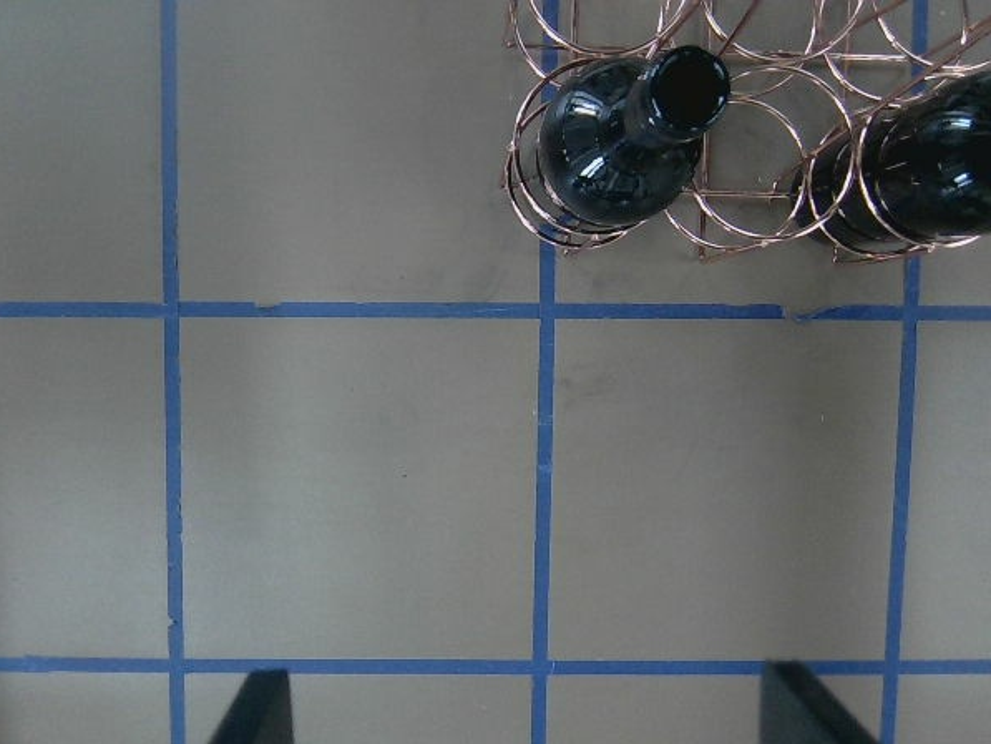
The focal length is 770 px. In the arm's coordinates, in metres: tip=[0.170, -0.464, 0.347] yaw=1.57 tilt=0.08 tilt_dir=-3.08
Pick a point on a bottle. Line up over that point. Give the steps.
Bottle: at (646, 140)
Going straight down, the gripper lands at: (486, 477)
Offset right in the image ≈ 0.054 m
Offset up in the image ≈ 0.146 m
Image right, in the arm's axes = (cos(yaw), sin(yaw)) = (cos(1.57), sin(1.57)) = (0.001, 1.000)
Image up, in the arm's axes = (-sin(yaw), cos(yaw)) = (-1.000, 0.001)
Move = offset right · image right + offset up · image up = 0.054 · (0.001, 1.000) + 0.146 · (-1.000, 0.001) = (-0.146, 0.054) m
Goal = tip + move = (0.170, -0.464) + (-0.146, 0.054) = (0.024, -0.410) m
Length of the move = √((-0.146)² + 0.054²) = 0.156 m
Lined up to begin with (within 0.02 m)? 0.156 ≥ 0.02, so no
